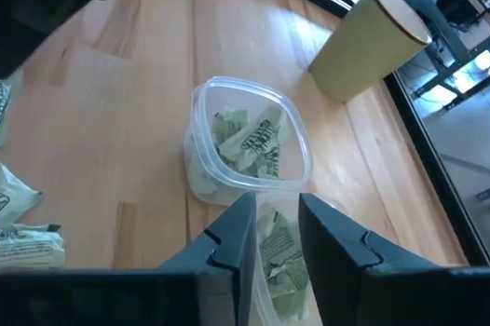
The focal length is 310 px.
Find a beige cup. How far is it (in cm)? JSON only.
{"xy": [380, 36], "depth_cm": 32.5}
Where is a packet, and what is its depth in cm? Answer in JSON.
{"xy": [1, 197], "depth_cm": 14.8}
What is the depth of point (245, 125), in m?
0.223
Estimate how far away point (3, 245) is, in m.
0.140
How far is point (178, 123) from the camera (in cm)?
24.5
